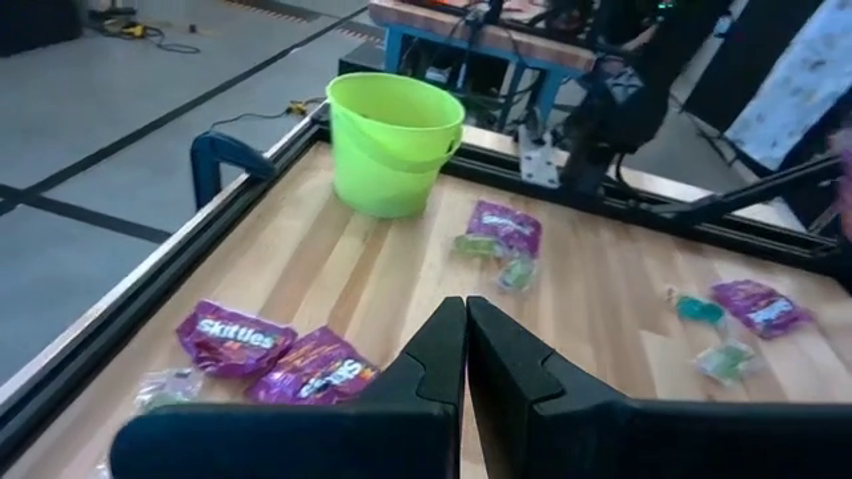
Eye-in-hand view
Of the purple packet at pixel 234,345 and the lime green bucket at pixel 380,188, the narrower object in reality is the purple packet.
If the robot picked up the magenta packet at pixel 764,310, it would carry it to the lime green bucket at pixel 380,188 by moving it to the left in the frame.
Against the magenta packet at pixel 764,310, in depth from the camera, the purple packet at pixel 234,345 is closer.
In image terms, the vertical direction the lime green bucket at pixel 380,188 must move to reach the purple packet at pixel 234,345 is down.
Horizontally in the image, the lime green bucket at pixel 380,188 is, relative to the purple packet at pixel 234,345, to the right.
